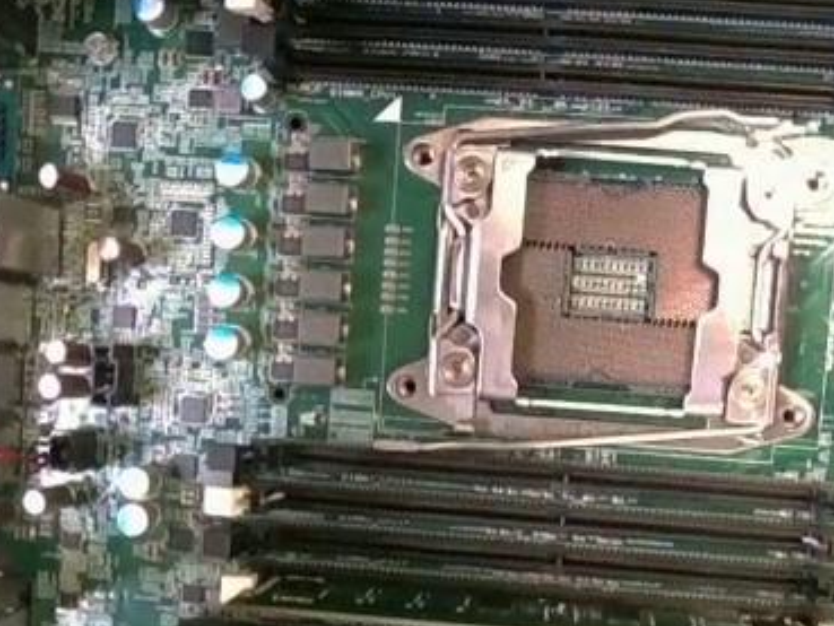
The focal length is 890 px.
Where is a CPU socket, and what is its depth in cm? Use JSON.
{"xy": [606, 283], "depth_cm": 21.3}
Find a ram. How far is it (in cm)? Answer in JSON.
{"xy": [539, 622], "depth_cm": 21.1}
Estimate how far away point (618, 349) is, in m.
0.213
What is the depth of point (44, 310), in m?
0.224
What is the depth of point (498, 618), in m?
0.212
